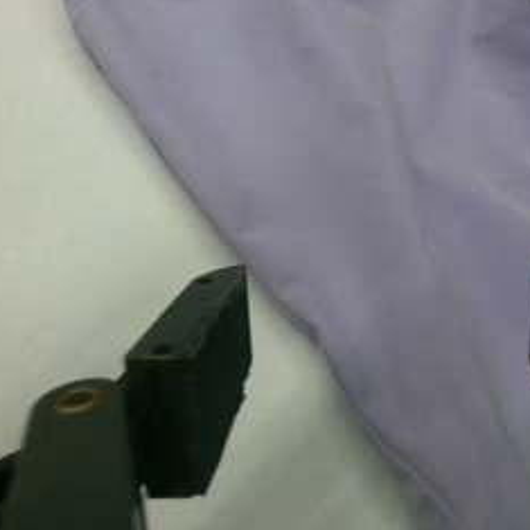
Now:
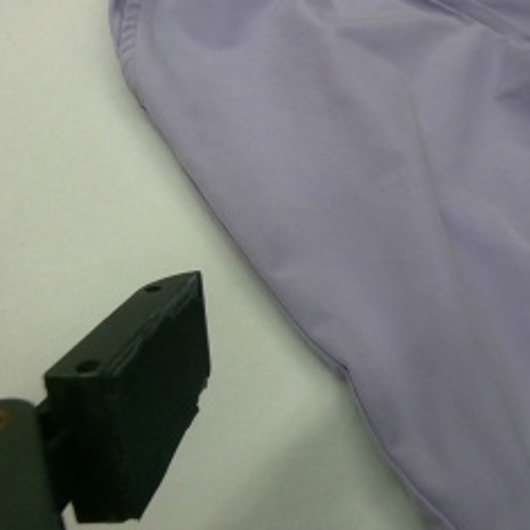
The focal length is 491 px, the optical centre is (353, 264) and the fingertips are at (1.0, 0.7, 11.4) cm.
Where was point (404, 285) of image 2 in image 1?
[374, 243]
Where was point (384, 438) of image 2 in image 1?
[354, 396]
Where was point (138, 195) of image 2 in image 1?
[99, 161]
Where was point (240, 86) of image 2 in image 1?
[200, 40]
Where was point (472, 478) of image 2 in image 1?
[441, 432]
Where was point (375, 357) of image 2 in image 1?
[345, 318]
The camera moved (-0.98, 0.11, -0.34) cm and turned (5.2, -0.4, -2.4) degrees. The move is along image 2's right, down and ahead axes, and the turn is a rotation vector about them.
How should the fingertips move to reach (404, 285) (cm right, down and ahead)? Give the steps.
Same point in image 1: (374, 243)
Lens distortion: small
Without the rotation = (374, 243) rotated by (-5.2, 0.4, 2.4) degrees = (377, 289)
Parallax in x = 377 − 404 = -27 px
Pixels from centre = 377 − 353 = 24 px
Depth = (focal length × move right − pixels from centre × move ahead) ÷ parallax = (491 × (-0.98) − 24 × (-0.34)) ÷ (-27) = (-481.18 − (-8.16)) ÷ (-27) = -473.02 ÷ (-27) = 17.5 cm
Right of the camera = (x − centre x) × depth ÷ focal length = (404 − 353) × 17.5 ÷ 491 = 1.8 cm
Down from the camera = (y − centre y) × depth ÷ focal length = (285 − 264) × 17.5 ÷ 491 = 0.7 cm
Offset = (right, down, depth) − fingertips = (1.8, 0.7, 17.5) − (1.0, 0.7, 11.4) = (0.8, 0.0, 6.1) cm
Between the fingers? no
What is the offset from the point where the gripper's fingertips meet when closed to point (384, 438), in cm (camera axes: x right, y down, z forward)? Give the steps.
Same point in image 1: (354, 396)
Lens distortion: small
Without the rotation = (354, 396) rotated by (-5.2, 0.4, 2.4) degrees = (351, 445)
Parallax in x = 351 − 384 = -33 px
Pixels from centre = 351 − 353 = -2 px
Depth = (focal length × move right − pixels from centre × move ahead) ÷ parallax = (491 × (-0.98) − (-2) × (-0.34)) ÷ (-33) = (-481.18 − 0.68) ÷ (-33) = -481.86 ÷ (-33) = 14.6 cm
Right of the camera = (x − centre x) × depth ÷ focal length = (384 − 353) × 14.6 ÷ 491 = 0.9 cm
Down from the camera = (y − centre y) × depth ÷ focal length = (438 − 264) × 14.6 ÷ 491 = 5.2 cm
Offset = (right, down, depth) − fingertips = (0.9, 5.2, 14.6) − (1.0, 0.7, 11.4) = (-0.1, 4.5, 3.2) cm
Between the fingers? no
